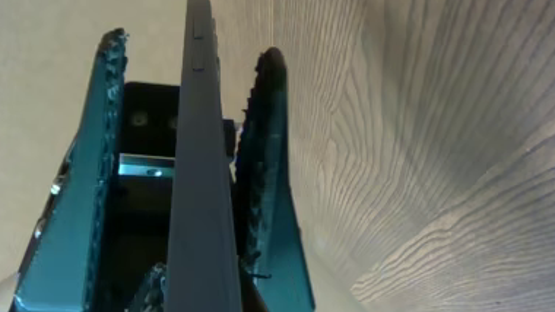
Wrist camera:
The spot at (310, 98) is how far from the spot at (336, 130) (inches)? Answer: My estimate is 1.6 in.
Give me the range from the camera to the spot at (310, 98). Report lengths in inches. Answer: It's roughly 18.2 in from the lens.
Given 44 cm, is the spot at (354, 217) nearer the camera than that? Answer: no
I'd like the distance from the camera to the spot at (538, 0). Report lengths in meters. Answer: 0.216 m, roughly.
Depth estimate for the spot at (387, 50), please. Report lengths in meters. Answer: Its depth is about 0.319 m.
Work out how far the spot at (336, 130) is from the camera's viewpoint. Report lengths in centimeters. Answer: 46.5 cm from the camera.
